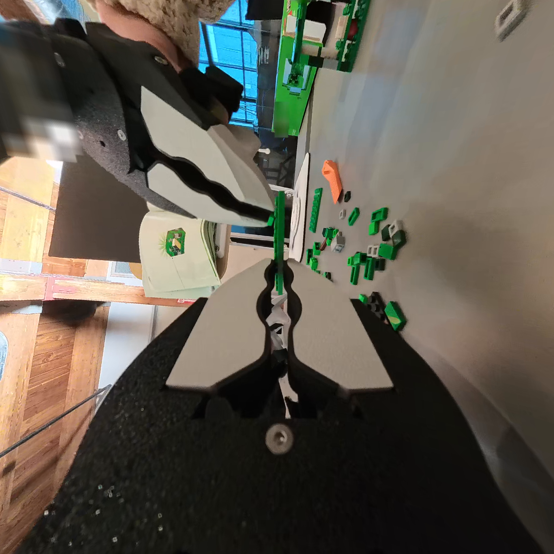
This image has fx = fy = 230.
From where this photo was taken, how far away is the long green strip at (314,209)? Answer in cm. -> 35.1 centimeters
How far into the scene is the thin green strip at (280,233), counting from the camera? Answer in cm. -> 11.3 centimeters
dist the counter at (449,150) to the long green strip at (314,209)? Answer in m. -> 0.249 meters
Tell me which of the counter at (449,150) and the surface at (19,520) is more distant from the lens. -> the surface at (19,520)
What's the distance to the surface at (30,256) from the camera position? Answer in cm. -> 242.8 centimeters
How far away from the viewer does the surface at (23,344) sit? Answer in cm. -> 234.3 centimeters
